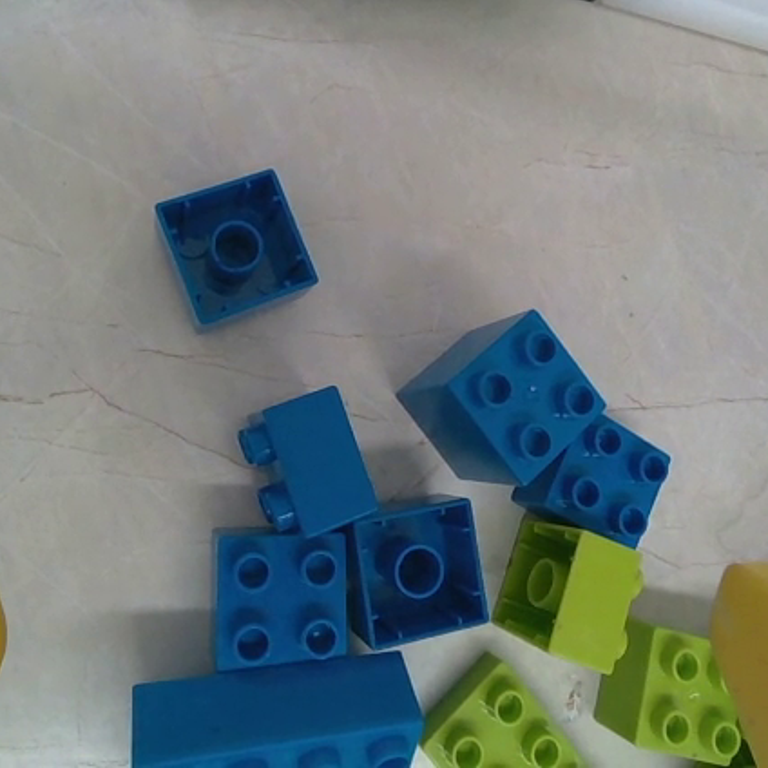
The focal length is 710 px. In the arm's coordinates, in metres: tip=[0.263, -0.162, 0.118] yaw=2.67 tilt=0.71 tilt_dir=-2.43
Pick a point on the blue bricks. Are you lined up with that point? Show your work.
Blue bricks: at (272, 596)
Where the gripper would land if lowered vertically: (249, 546)
Error right in the image ≈ 0.006 m
Error up in the image ≈ -0.012 m
Image right, in the arm's axes = (cos(yaw), sin(yaw)) = (cos(2.67), sin(2.67)) = (-0.891, 0.454)
Image up, in the arm's axes = (-sin(yaw), cos(yaw)) = (-0.454, -0.891)
Move = error right × image right + error up × image up = 0.006 × (-0.891, 0.454) + (-0.012) × (-0.454, -0.891) = (0.000, 0.013) m
New position = tip + move = (0.263, -0.162) + (0.000, 0.013) = (0.263, -0.149) m
Distance to move = √(0.000² + 0.013²) = 0.013 m
Lined up (within 0.02 m)? 0.013 < 0.02, so yes
